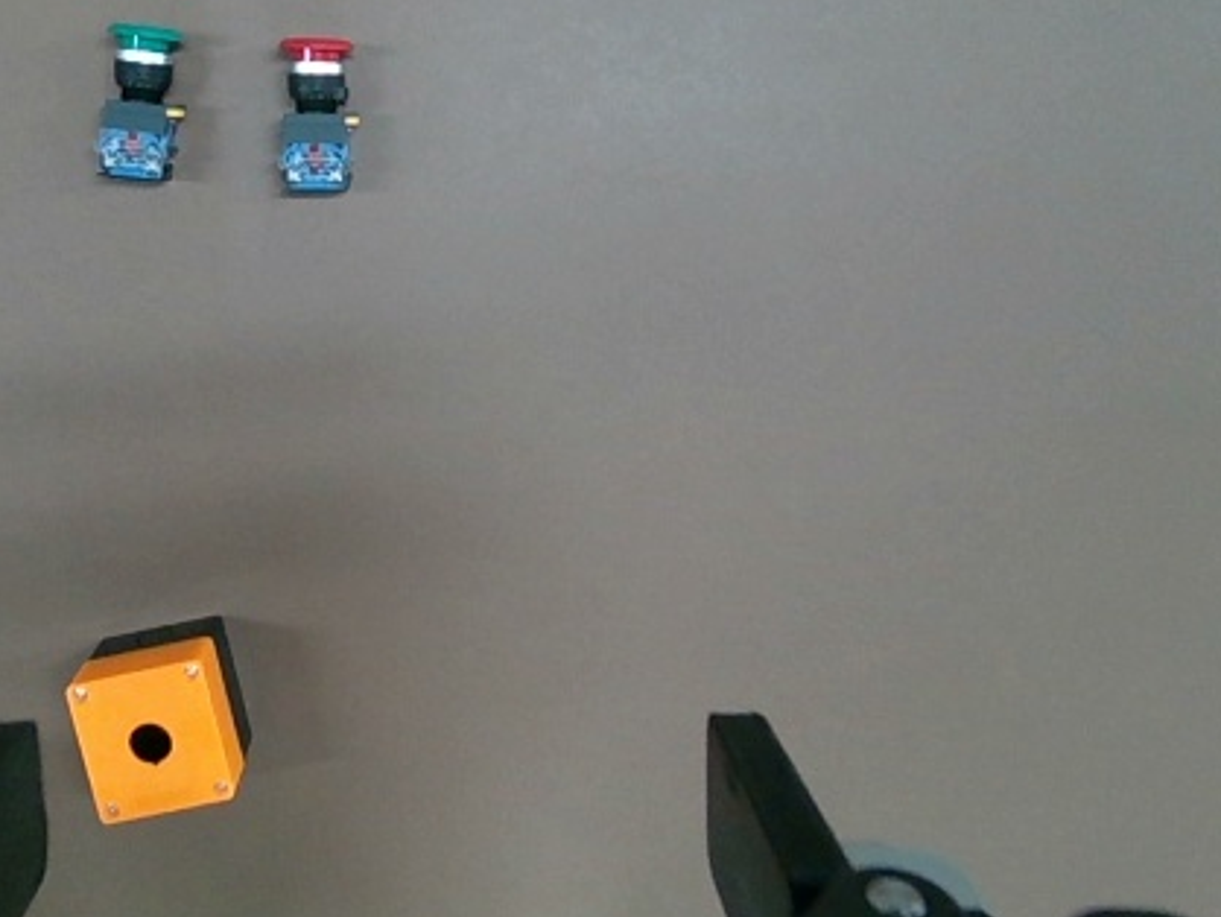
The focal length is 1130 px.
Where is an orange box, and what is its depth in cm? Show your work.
Location: (156, 702)
Edge pixels: (77, 737), (240, 705)
Span in pixels = √((240 − 77)² + (737 − 705)²) = 166 px
Physical span ≈ 8.4 cm
Distance from the camera = focal length × physical span / span in pixels = 1130 × 8.4 / 166 = 57.2 cm
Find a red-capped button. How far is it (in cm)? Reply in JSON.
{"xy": [316, 51], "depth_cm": 57.2}
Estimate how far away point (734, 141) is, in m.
0.611
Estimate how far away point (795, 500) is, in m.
0.636
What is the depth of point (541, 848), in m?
0.660
